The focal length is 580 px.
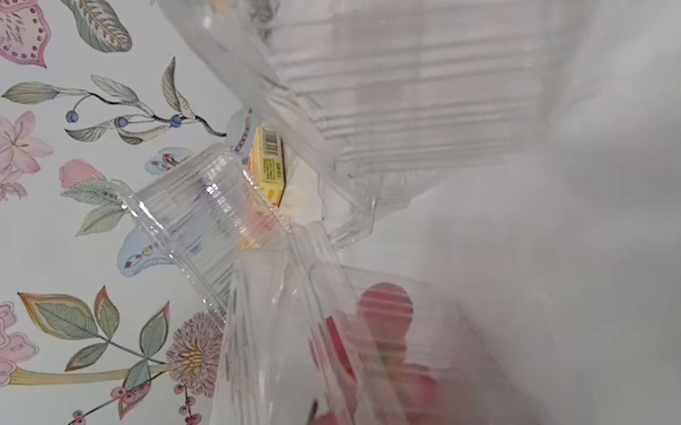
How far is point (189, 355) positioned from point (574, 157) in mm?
612

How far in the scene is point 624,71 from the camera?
131 millimetres

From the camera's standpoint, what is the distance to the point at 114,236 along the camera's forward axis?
2.172ft

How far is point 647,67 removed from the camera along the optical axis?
0.406 feet

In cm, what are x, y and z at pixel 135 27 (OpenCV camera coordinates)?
(-22.7, -19.3, 67.0)

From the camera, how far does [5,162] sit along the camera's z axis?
0.63 metres

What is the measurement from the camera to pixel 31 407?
0.64 meters

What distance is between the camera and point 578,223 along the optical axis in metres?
0.14

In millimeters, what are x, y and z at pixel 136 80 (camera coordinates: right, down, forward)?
(-226, -138, 670)

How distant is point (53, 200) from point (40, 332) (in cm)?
13.2

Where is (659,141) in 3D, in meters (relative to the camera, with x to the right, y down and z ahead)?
(0.068, -0.014, 0.120)

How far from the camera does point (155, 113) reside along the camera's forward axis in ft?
2.22

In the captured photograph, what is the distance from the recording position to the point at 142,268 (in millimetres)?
670

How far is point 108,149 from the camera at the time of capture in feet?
2.17
